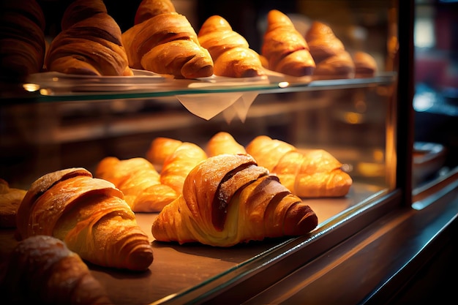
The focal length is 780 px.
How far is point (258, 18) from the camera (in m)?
0.88
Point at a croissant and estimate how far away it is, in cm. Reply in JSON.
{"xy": [232, 205], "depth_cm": 70.9}
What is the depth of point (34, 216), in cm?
65.1
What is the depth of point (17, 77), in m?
0.60
